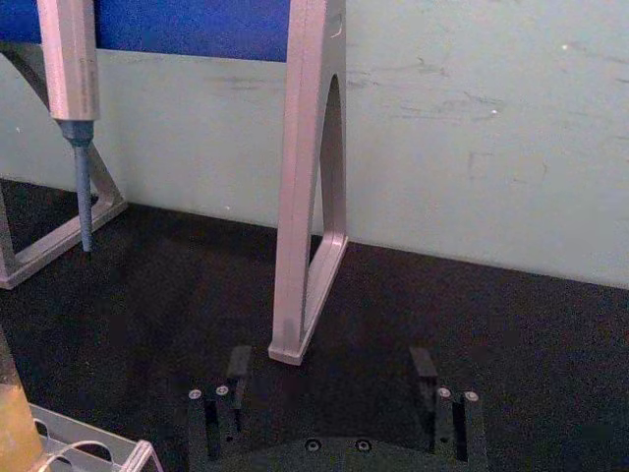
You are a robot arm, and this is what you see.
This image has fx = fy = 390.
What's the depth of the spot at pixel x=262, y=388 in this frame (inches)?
Around 10.8 in.

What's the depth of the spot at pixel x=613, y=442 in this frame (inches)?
Around 9.7 in.

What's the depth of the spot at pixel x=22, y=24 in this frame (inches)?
Around 10.6 in.

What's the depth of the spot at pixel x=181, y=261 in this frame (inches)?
Around 15.5 in.

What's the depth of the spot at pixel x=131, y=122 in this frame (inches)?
Around 17.1 in.

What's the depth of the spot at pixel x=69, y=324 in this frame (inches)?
Around 12.7 in.

